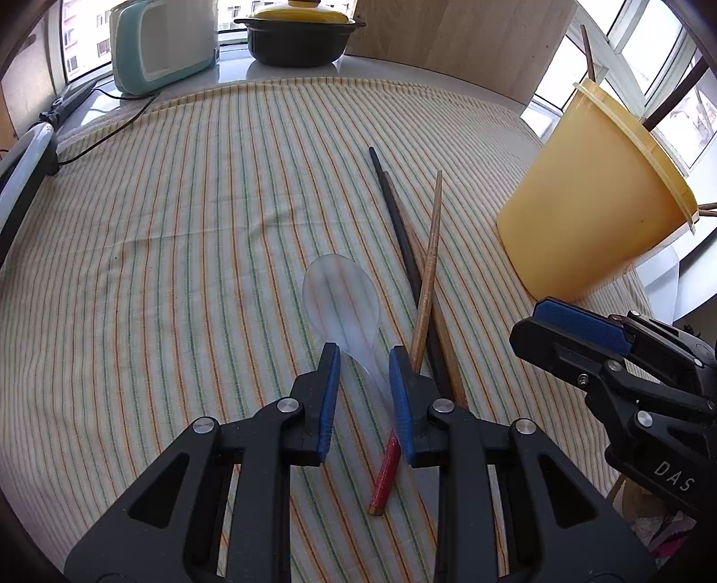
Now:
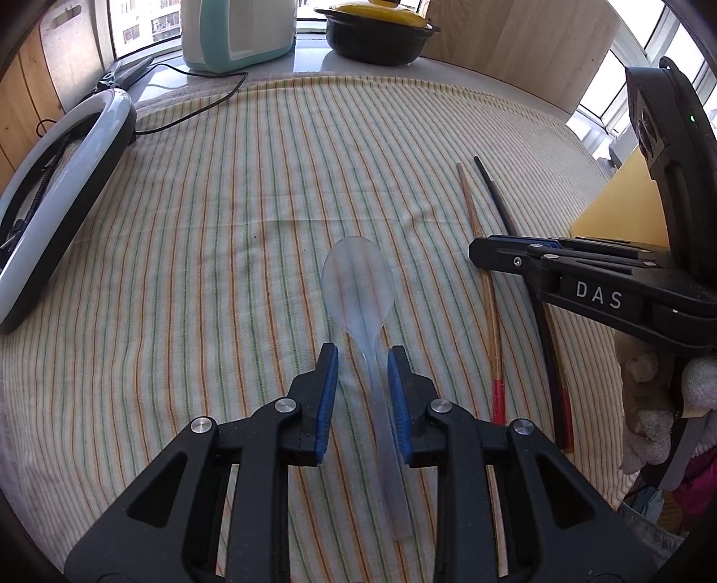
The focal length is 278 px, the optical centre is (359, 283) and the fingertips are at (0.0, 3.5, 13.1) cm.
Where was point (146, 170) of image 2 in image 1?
[60, 200]
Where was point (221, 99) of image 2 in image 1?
[125, 124]
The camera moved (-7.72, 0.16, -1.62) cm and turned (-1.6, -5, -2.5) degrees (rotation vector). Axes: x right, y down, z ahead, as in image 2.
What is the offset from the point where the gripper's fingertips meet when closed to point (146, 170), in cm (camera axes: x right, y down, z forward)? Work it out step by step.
In image 1: (60, 200)
Lens distortion: too large to triangulate
Depth ≈ 15.3 cm
Right of the camera ≈ -16.3 cm
Down from the camera ≈ -8.7 cm
Offset = (right, down, depth) - fingertips = (-16.3, -8.7, 15.3) - (0.0, 3.5, 13.1) = (-16.3, -12.2, 2.2) cm
Between the fingers? no
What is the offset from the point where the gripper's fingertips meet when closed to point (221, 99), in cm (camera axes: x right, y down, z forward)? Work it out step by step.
In image 1: (125, 124)
Lens distortion: too large to triangulate
Depth ≈ 19.2 cm
Right of the camera ≈ -12.8 cm
Down from the camera ≈ -17.1 cm
Offset = (right, down, depth) - fingertips = (-12.8, -17.1, 19.2) - (0.0, 3.5, 13.1) = (-12.8, -20.6, 6.1) cm
Between the fingers? no
